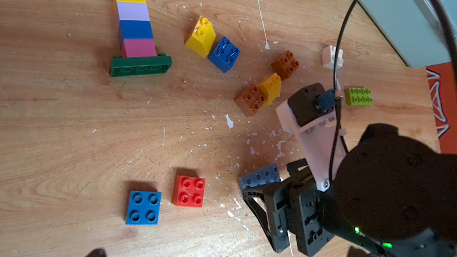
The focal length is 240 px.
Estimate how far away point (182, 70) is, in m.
0.31
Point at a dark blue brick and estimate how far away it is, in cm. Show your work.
Position in the image: (146, 201)
Endpoints: (128, 207), (159, 209)
Size in the image = √((159 - 128)² + (209 - 207)²) = 31 px
Real size ≈ 3.1 cm
Distance from the camera = focal length × real size / size in the image = 240 × 3.1 / 31 = 24.0 cm
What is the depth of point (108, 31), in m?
0.28
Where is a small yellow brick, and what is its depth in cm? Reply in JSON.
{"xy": [200, 40], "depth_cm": 30.3}
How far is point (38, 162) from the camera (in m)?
0.23
